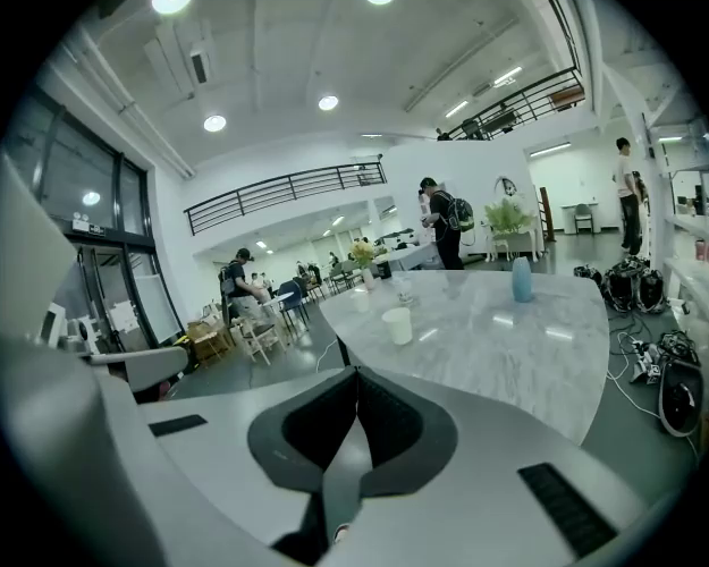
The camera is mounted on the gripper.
Question: Compare the depth of the point at 415,340 and the point at 508,373. Which is farther?
Answer: the point at 415,340

Question: How far into the scene is the point at 204,338, counting from the camera? A rough figure will do.
Answer: 98 inches

Question: How far from the camera would you say the point at 290,179 is? A rough figure will do.
Answer: 166 inches

Question: From this vantage point, how far off is the point at 354,298? A rough figure will do.
Answer: 28 inches

Question: the point at 370,288 further than 70 inches from cam
(yes/no)
Answer: no

Question: how far away is the point at 389,140 from the camera in this shot
A rough figure will do.
Answer: 197 inches

Question: How far do you reckon the point at 508,373 is from the point at 354,298? A rough figure will do.
Answer: 23 inches

Question: Can you measure the point at 370,288 to the point at 204,338? A rough figure will do.
Answer: 132 inches

